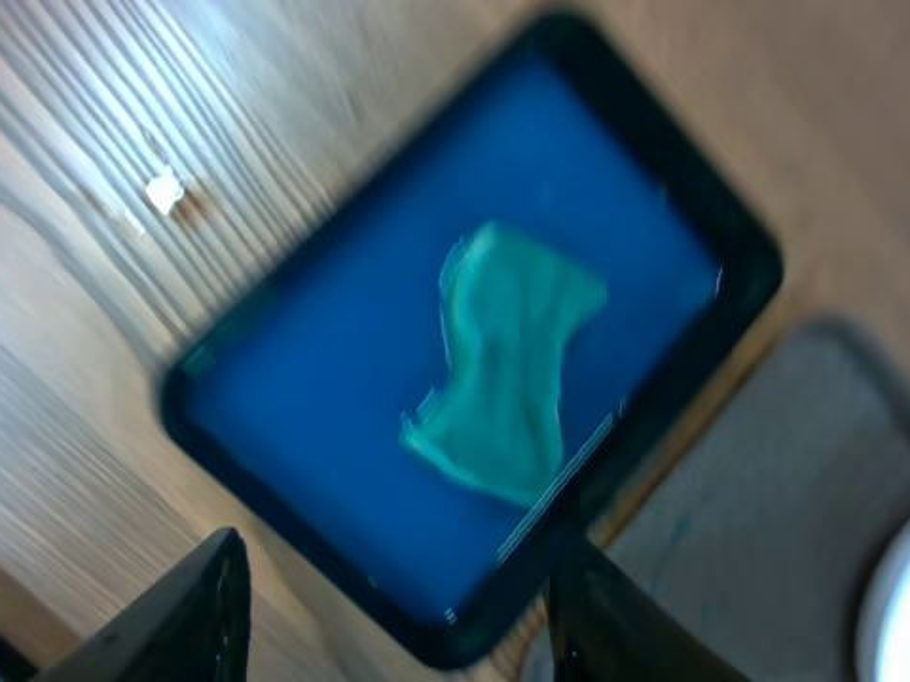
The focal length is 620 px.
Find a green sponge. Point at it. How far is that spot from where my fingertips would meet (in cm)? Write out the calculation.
Where the fingertips would meet: pixel (392, 559), depth ≈ 9.5 cm
Green sponge: pixel (522, 296), depth ≈ 28.8 cm
Ahead = object depth - fingertip depth = 28.8 - 9.5 = 19.3 cm
Right of the fingertips ≈ 5.9 cm
Down from the fingertips ≈ -5.5 cm
Straight-line distance = √(ahead² + right² + down²) = √(19.3² + 5.9² + (-5.5)²) = 20.9 cm
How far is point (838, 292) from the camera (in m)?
0.370
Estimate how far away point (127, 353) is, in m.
0.273
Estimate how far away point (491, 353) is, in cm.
28.4
